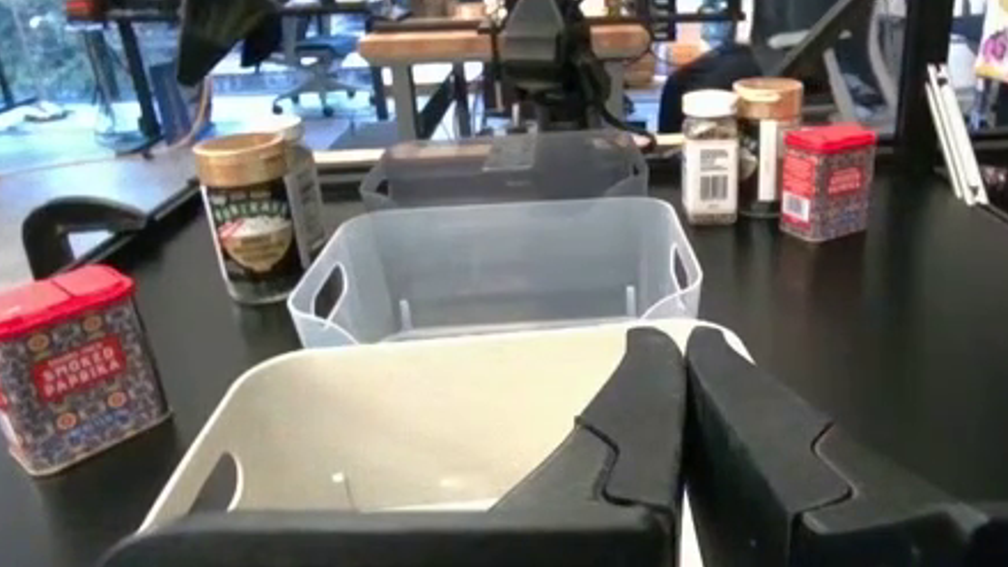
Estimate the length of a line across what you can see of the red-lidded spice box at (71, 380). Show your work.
Physical size ≈ 9.4 cm
Opposite edges: (38, 282), (95, 452)
Size in the image = √((95 - 38)² + (452 - 282)²) = 179 px
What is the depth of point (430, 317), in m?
0.480
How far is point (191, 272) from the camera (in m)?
0.605
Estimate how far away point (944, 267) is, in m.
0.572
